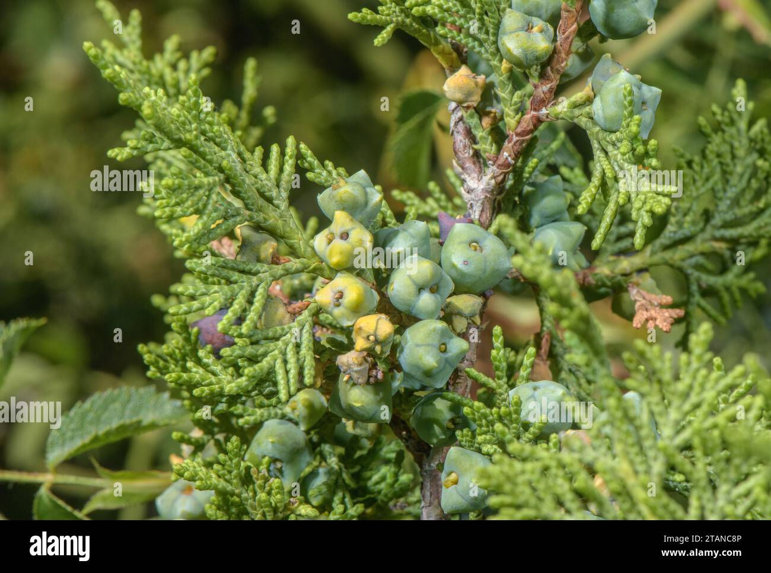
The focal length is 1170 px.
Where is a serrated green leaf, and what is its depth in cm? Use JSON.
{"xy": [110, 420], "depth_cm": 20.1}
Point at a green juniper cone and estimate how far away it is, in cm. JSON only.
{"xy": [352, 198], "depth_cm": 15.5}
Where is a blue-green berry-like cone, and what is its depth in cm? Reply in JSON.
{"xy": [474, 258], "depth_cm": 15.5}
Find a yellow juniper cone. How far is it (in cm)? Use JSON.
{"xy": [347, 298], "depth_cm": 15.2}
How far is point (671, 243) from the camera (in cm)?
19.5
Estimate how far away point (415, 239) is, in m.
0.157
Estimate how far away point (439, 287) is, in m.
0.155
